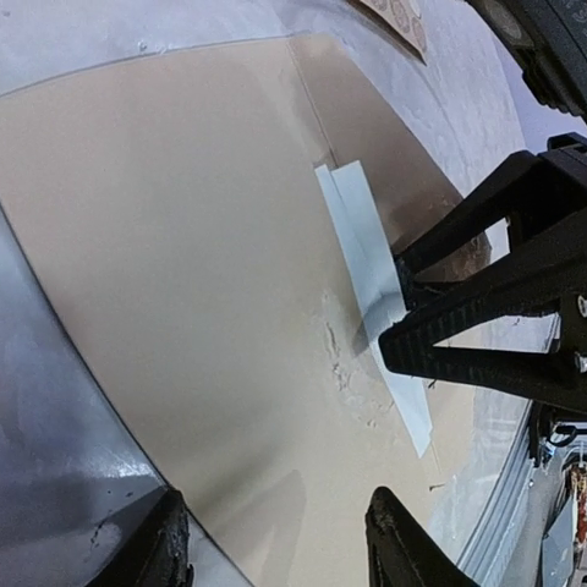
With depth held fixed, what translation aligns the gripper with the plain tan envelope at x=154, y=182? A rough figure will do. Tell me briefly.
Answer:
Roughly 3 cm to the left and 7 cm up.
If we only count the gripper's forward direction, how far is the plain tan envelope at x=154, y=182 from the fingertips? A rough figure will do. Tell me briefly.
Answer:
Something like 4 cm.
